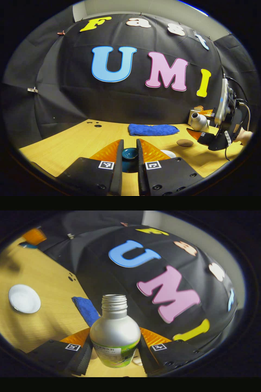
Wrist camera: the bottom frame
real distance pixel (185, 318) to pixel (100, 279) ... 25.5 in
dist pixel (100, 352) to pixel (128, 330) ... 2.0 in
camera-to-pixel (128, 330) distance ... 3.4 in
